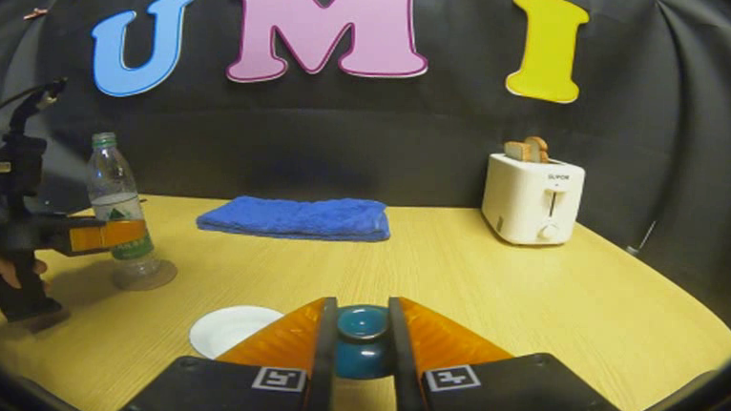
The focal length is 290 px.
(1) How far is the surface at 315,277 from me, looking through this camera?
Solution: approx. 36.0 cm
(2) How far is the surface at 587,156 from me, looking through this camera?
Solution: approx. 54.8 cm
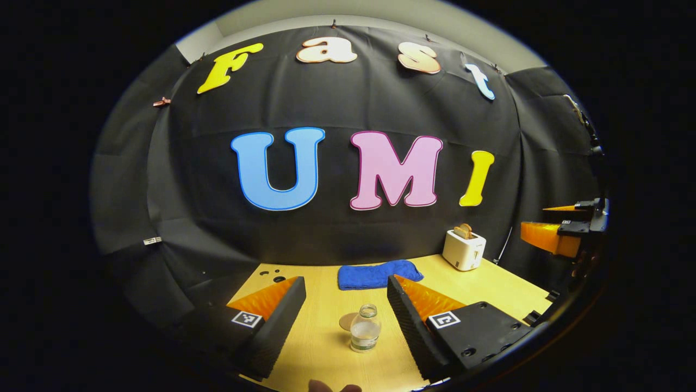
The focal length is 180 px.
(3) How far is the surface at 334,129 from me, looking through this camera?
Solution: approx. 53.1 cm
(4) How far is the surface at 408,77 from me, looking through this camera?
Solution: approx. 50.0 cm
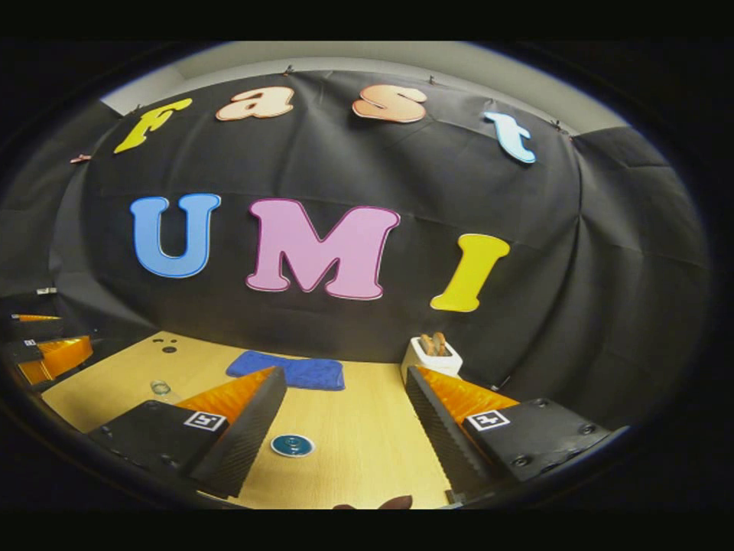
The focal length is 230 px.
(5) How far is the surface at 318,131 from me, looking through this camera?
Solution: approx. 45.7 cm
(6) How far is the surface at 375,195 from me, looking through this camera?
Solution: approx. 54.7 cm
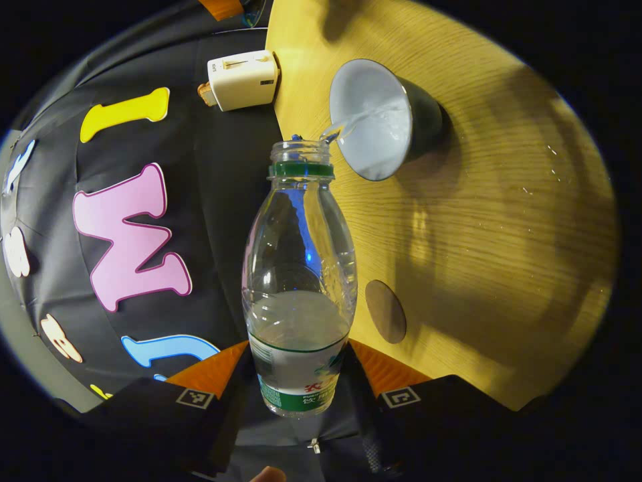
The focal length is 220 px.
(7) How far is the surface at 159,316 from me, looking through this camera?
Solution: approx. 39.1 cm
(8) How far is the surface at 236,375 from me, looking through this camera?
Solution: approx. 8.7 cm
